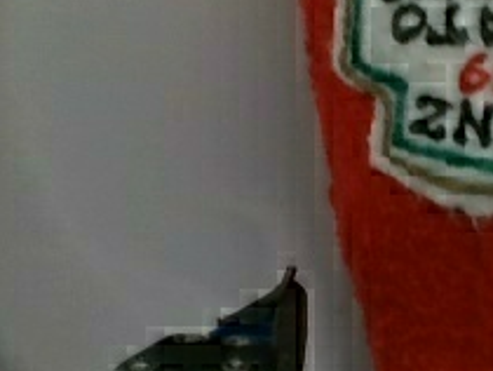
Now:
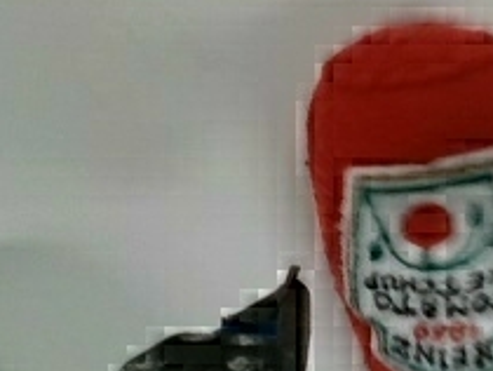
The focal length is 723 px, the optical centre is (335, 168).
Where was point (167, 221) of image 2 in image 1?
out of view
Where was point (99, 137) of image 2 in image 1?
out of view
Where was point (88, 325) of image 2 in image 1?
out of view
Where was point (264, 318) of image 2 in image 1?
on the gripper
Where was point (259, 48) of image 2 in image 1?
out of view
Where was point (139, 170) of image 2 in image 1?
out of view
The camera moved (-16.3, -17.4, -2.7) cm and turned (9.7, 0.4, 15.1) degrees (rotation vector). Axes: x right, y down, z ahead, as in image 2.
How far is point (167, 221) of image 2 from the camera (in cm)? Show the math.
Match in image 1: out of view, so can't triangulate
Depth by eye: about 24.5 cm
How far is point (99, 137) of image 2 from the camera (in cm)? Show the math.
Match in image 1: out of view, so can't triangulate
Depth by eye: about 24.6 cm
